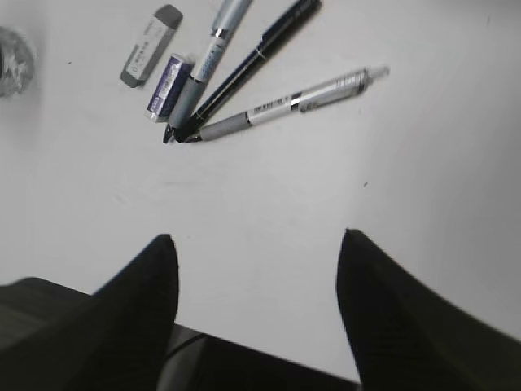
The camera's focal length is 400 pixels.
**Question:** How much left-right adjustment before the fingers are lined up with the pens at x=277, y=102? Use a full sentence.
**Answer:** Compared with the fingertips, the pens at x=277, y=102 sits off to the side by 1.6 cm to the right.

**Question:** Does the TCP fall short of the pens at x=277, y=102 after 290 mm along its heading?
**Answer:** No

